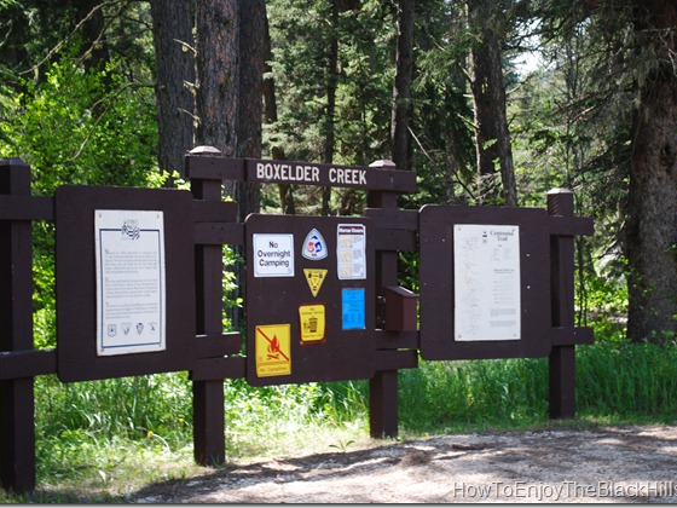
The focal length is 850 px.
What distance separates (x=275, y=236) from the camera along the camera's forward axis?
701 centimetres

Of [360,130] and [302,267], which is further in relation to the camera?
[360,130]

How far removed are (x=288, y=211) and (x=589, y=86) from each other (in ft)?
44.1

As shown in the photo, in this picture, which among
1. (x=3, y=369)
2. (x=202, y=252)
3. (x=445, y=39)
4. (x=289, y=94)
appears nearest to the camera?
(x=3, y=369)

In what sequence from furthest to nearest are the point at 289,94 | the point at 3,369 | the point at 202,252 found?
the point at 289,94
the point at 202,252
the point at 3,369

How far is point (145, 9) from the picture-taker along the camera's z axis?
29.6m

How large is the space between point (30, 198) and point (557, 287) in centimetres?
501

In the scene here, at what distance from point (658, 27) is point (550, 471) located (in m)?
8.18

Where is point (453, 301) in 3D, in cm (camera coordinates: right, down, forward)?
(106, 44, 782)

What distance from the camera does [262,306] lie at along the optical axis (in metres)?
6.93

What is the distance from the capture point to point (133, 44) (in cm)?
2132

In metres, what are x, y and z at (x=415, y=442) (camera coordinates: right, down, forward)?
(0.67, 1.63, 7.39)

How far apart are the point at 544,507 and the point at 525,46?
16.8 m

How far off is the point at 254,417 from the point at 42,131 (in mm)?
9621

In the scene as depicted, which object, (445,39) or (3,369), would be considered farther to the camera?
(445,39)

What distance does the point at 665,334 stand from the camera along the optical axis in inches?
411

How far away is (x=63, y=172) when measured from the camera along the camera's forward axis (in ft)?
49.5

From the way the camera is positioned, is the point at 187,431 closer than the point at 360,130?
Yes

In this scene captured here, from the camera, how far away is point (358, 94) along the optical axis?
73.7 feet

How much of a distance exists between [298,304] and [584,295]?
946 centimetres

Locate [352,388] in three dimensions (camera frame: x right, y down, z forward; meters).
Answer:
(0.14, 1.39, 8.80)

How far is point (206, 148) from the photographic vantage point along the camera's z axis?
6.88 m

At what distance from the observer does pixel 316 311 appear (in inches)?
283
